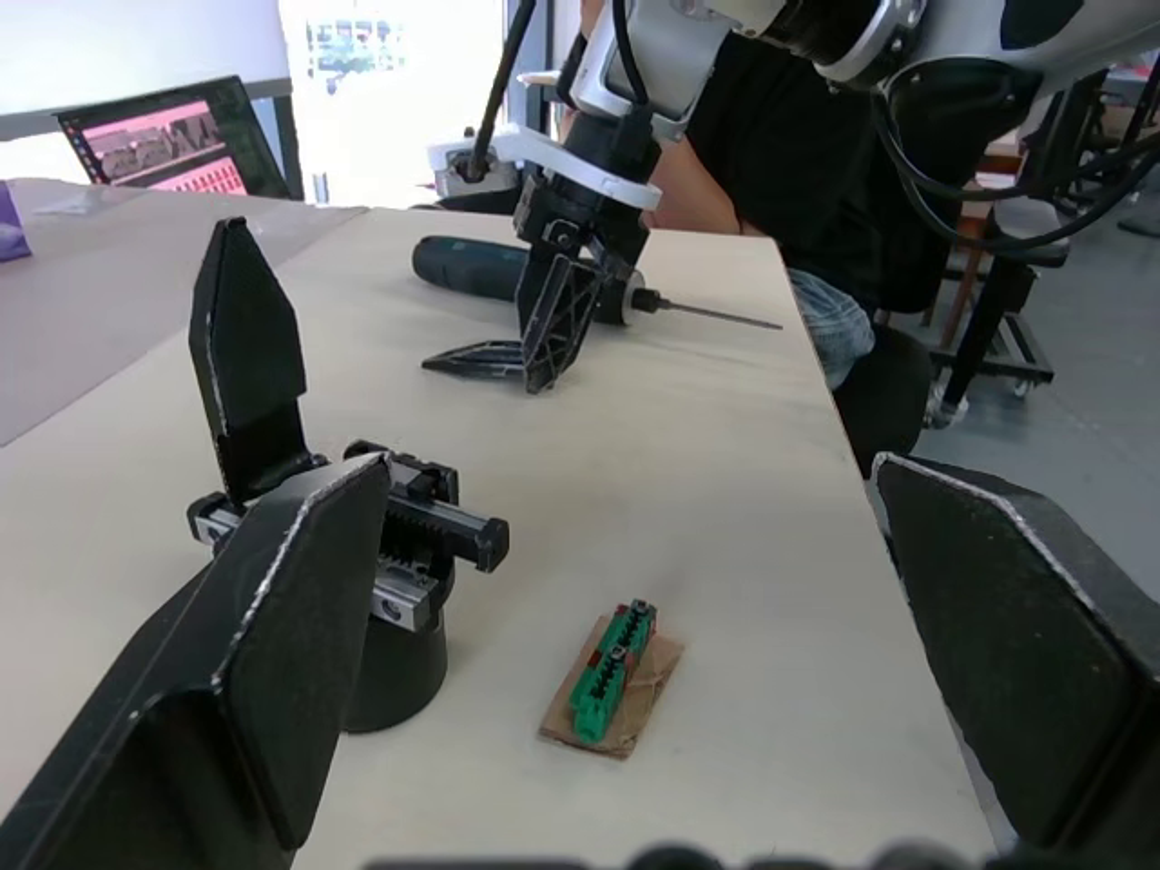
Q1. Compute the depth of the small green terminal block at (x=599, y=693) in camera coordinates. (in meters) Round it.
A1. 0.21 meters

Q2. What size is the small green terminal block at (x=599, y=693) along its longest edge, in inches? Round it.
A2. 2 inches

